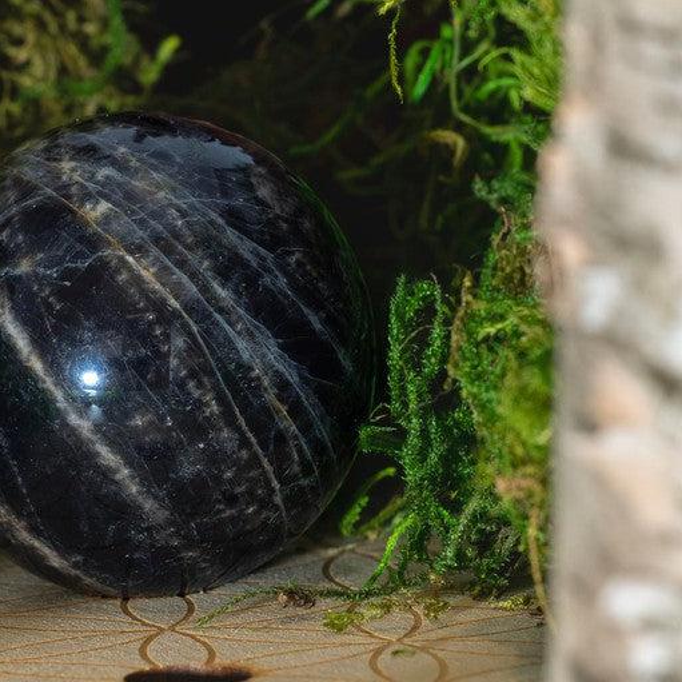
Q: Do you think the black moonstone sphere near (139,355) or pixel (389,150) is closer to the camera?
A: The black moonstone sphere near (139,355)
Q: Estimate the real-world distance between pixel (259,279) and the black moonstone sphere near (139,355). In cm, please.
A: 1.9cm
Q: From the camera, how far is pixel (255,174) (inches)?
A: 12.5in
